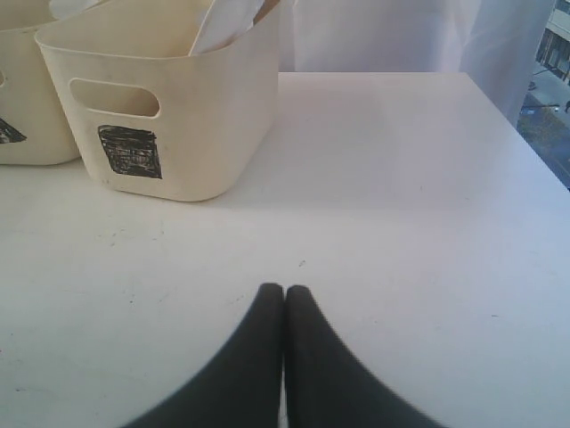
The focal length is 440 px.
For my depth test, please say which of pixel column 427, row 83 and pixel column 204, row 133 is the farther object.
(a) pixel column 427, row 83
(b) pixel column 204, row 133
=> a
For my depth test, please say which of pixel column 177, row 75 and pixel column 329, row 218 is the farther object.
(a) pixel column 329, row 218
(b) pixel column 177, row 75
=> a
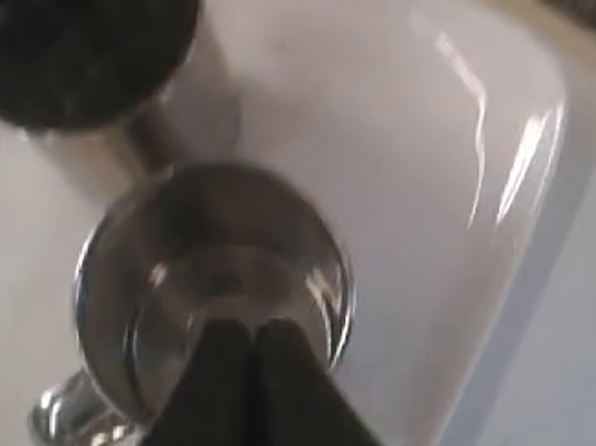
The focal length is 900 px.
For my depth test, please say which of pixel column 21, row 435 and pixel column 4, row 66 is the farther object.
(a) pixel column 4, row 66
(b) pixel column 21, row 435
=> b
For my depth test, please say which of pixel column 459, row 284 and pixel column 300, row 428 is the farther object.
(a) pixel column 459, row 284
(b) pixel column 300, row 428
=> a
